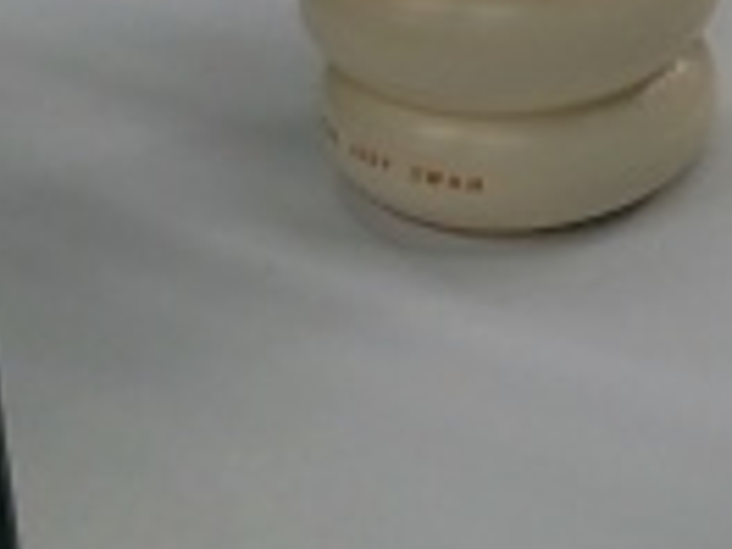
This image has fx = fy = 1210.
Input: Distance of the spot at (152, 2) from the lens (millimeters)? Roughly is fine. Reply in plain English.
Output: From the lens, the spot at (152, 2) is about 439 millimetres away.
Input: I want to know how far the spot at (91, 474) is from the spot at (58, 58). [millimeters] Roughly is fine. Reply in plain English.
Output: The actual distance between the spot at (91, 474) and the spot at (58, 58) is close to 204 millimetres.
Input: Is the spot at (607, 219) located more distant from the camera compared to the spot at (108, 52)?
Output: no
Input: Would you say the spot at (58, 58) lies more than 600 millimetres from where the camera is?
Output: no
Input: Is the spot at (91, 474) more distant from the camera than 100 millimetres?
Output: yes
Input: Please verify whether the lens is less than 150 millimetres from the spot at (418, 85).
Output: no
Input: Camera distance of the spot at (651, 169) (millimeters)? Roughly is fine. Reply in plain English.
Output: The spot at (651, 169) sits 286 millimetres from the camera.
